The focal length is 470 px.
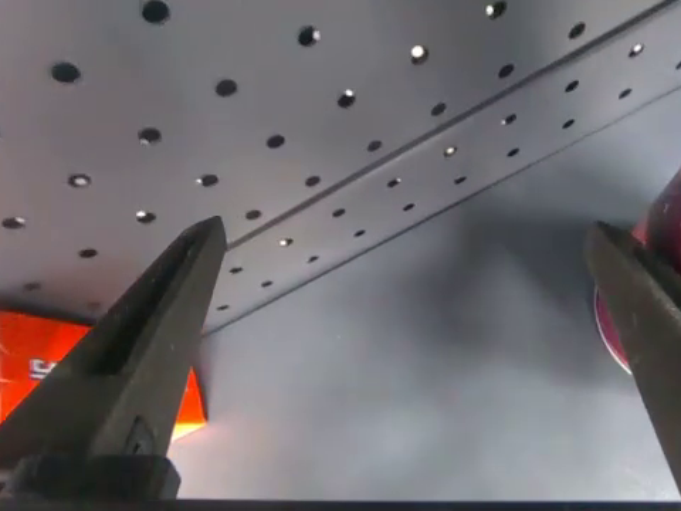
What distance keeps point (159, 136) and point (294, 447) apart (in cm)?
14.2

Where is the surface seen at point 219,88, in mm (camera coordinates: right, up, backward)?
(-31, 42, -121)

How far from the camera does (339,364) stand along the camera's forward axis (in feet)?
0.697

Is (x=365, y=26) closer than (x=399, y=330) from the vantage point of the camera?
Yes

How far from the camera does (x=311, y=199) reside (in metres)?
0.174

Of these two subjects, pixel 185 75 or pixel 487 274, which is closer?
pixel 185 75

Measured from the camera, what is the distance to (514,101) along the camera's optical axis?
0.163 metres

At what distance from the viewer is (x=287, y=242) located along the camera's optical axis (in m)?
0.196

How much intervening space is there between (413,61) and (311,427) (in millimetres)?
154

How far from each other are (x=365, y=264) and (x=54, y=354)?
0.128 meters

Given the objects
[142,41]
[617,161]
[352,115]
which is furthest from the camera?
[617,161]

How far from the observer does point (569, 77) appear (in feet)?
0.527

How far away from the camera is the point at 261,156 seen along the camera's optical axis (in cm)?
14.6

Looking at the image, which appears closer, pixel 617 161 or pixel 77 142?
pixel 77 142

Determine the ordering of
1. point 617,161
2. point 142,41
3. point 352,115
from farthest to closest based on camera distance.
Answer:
point 617,161, point 352,115, point 142,41

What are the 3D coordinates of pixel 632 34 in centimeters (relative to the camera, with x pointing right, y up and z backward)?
(9.8, 7.4, -15.2)

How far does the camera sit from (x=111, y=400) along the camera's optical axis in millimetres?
76

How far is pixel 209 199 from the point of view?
15.6 centimetres

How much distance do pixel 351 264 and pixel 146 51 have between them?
13.9 centimetres

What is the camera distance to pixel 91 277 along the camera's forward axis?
0.558ft

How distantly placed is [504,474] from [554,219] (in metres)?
0.106

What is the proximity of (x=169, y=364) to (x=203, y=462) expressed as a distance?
0.147 meters

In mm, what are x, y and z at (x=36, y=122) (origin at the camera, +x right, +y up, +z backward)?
(-71, 31, -114)
